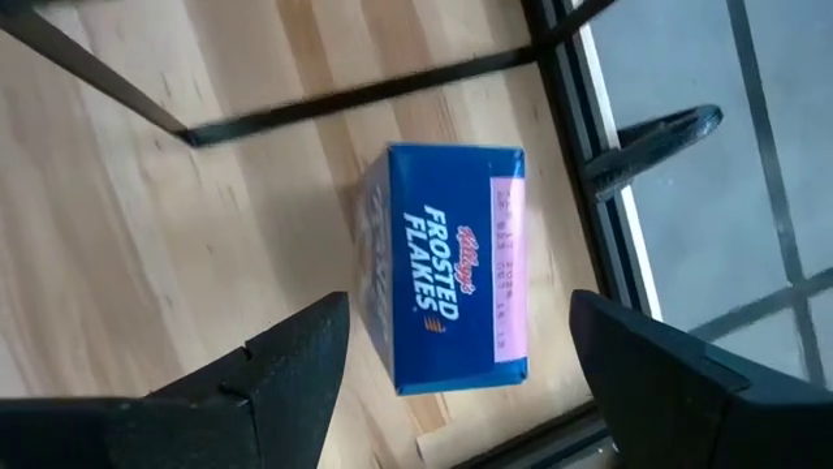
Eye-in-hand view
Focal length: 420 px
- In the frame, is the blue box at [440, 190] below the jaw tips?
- no
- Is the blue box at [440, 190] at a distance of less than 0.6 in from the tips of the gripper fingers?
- no
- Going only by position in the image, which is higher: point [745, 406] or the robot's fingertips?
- the robot's fingertips
